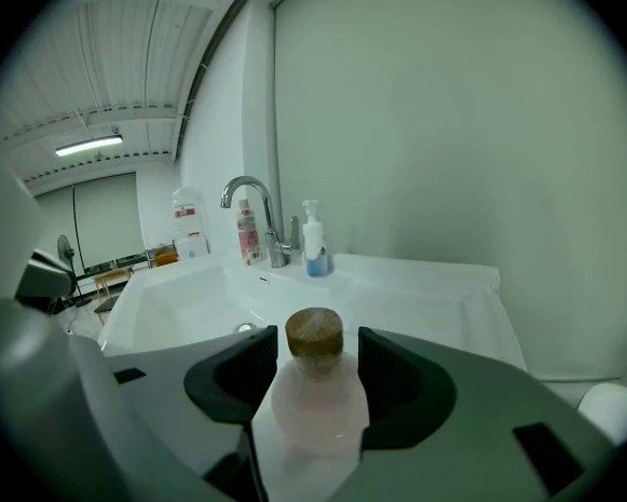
distance from camera to the spot at pixel x=413, y=287?
264 mm

How distant is the spot at pixel x=171, y=273 from the spot at pixel x=397, y=162?
856 mm

How far do you reckon the spot at pixel x=281, y=294 is from the spot at pixel x=247, y=253?
196 mm

For the spot at pixel x=281, y=294 and the spot at pixel x=247, y=253, whose distance to the camera is larger?
the spot at pixel x=247, y=253

